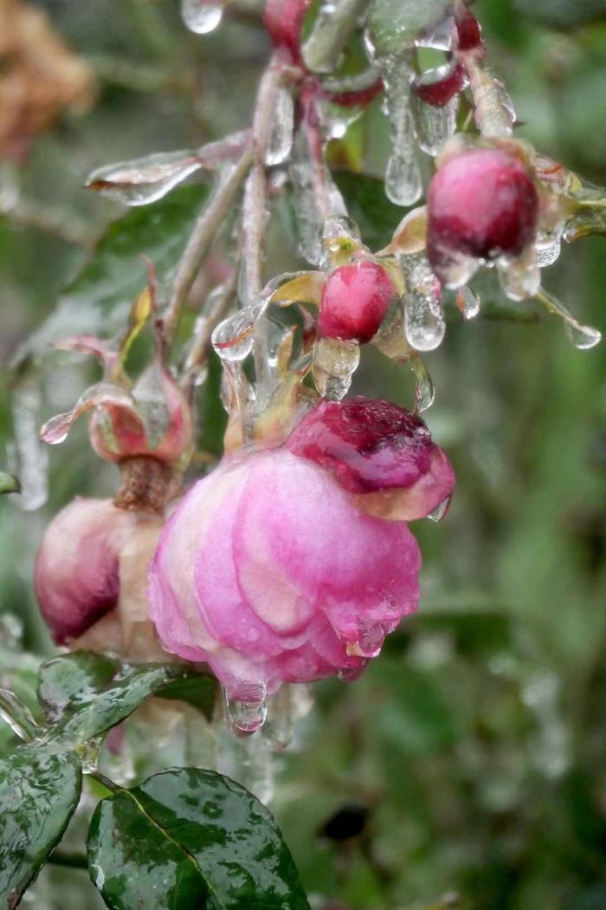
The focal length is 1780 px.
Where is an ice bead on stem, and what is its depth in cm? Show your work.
Pixel: (401, 132)
Endpoints: (397, 57), (404, 204)
Apparent span = √((404 - 397)² + (204 - 57)²) = 147 px
Real span ≈ 2.5 cm
Distance from the camera = focal length · real span / apparent span = 1780 · 2.5 / 147 = 30.3 cm
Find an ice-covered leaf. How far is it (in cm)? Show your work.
Pixel: (121, 270)
Endpoints: (21, 361), (203, 186)
Apparent span = √((203 - 21)² + (361 - 186)²) = 252 px
Real span ≈ 5.1 cm
Distance from the camera = focal length · real span / apparent span = 1780 · 5.1 / 252 = 36.0 cm
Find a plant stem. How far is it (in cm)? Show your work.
Pixel: (205, 237)
Endpoints: (165, 335), (249, 145)
Apparent span = √((249 - 165)² + (335 - 145)²) = 208 px
Real span ≈ 3.5 cm
Distance from the camera = focal length · real span / apparent span = 1780 · 3.5 / 208 = 30.0 cm
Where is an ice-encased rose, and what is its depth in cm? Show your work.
Pixel: (279, 575)
Endpoints: (151, 575), (418, 572)
Apparent span = √((418 - 151)² + (575 - 572)²) = 267 px
Real span ≈ 3.9 cm
Distance from the camera = focal length · real span / apparent span = 1780 · 3.9 / 267 = 26.0 cm
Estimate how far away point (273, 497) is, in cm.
26.1
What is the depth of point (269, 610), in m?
0.259
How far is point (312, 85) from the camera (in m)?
0.317
